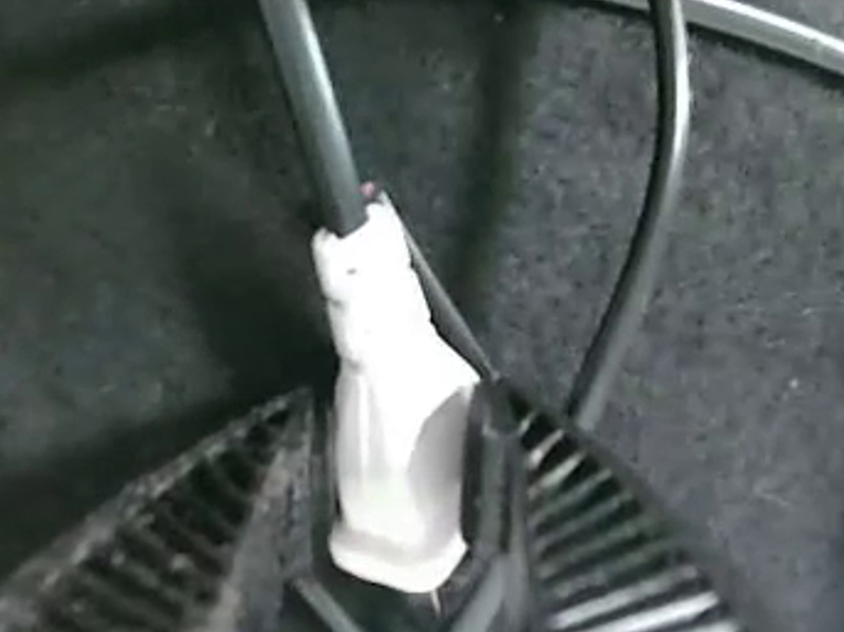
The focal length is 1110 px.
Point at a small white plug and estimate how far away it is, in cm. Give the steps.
Location: (392, 446)
Edges: (336, 399), (472, 391)
Apparent span = sqrt((472 - 336)^2 + (399 - 391)^2) = 136 px
Actual span ≈ 1.4 cm
Distance = focal length * actual span / apparent span = 1110 * 1.4 / 136 = 11.4 cm
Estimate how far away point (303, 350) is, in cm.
13.0
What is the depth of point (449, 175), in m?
0.133
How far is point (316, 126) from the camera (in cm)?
10.8
